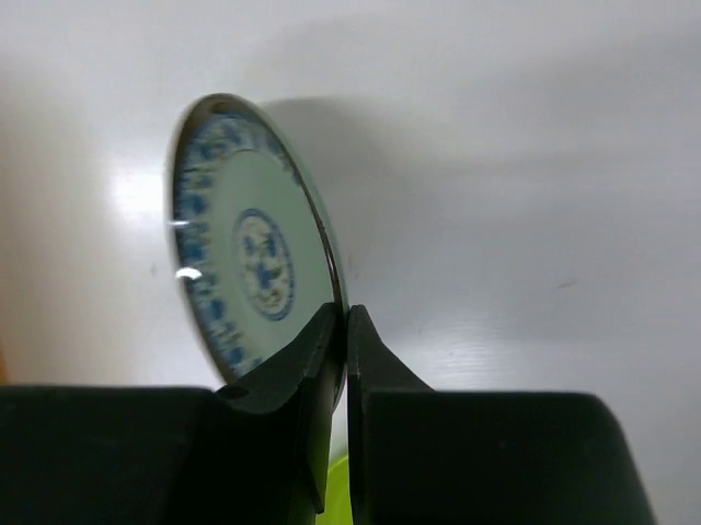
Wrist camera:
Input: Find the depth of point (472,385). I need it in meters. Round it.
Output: About 0.26 meters
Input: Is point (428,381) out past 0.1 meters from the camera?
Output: Yes
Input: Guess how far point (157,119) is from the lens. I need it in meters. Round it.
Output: About 0.23 meters
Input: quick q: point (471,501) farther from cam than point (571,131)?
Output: No
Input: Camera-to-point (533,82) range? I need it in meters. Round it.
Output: About 0.21 meters
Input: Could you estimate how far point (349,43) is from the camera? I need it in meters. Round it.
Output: About 0.21 meters
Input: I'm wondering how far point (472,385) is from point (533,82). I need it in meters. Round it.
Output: About 0.17 meters
